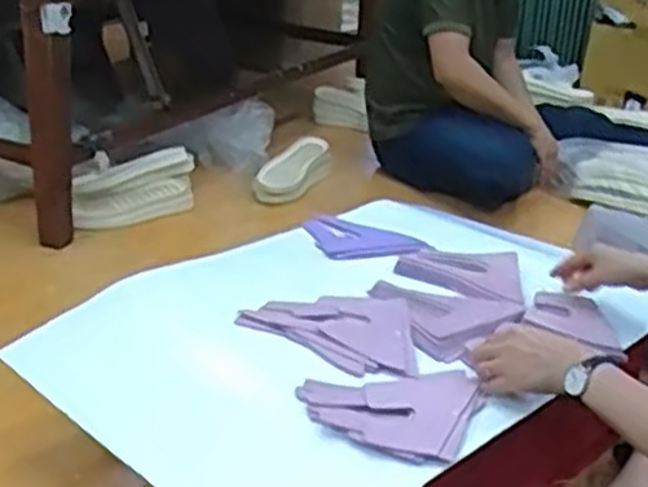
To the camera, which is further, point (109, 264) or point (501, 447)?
point (109, 264)

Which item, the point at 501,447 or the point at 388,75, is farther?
the point at 388,75

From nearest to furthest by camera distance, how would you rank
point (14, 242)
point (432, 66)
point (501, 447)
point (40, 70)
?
point (501, 447) < point (40, 70) < point (14, 242) < point (432, 66)

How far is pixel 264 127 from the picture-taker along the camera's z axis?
89.84 inches

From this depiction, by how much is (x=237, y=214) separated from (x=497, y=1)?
928 mm

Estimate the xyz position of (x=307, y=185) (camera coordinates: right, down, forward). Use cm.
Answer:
(-4.0, -13.8, 213.4)

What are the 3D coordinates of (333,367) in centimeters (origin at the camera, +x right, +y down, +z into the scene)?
(1.1, 14.5, 104.3)

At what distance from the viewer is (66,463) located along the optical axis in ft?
3.837

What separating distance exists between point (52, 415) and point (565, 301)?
0.718 m

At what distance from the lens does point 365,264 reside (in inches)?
50.98

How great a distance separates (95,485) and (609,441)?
2.289 ft

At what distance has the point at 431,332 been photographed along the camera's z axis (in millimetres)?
1100

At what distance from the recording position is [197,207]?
6.532ft

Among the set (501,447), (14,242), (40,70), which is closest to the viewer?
(501,447)

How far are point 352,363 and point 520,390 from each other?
0.666 feet

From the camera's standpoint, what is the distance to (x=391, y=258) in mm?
1316

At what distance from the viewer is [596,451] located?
122.7 cm

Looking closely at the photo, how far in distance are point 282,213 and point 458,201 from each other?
50.1cm

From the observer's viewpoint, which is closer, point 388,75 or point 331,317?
point 331,317

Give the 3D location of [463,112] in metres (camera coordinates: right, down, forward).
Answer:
(0.340, -0.320, 2.160)

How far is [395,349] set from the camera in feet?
3.497

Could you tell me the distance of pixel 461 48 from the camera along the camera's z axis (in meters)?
2.042

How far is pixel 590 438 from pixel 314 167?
3.750 ft
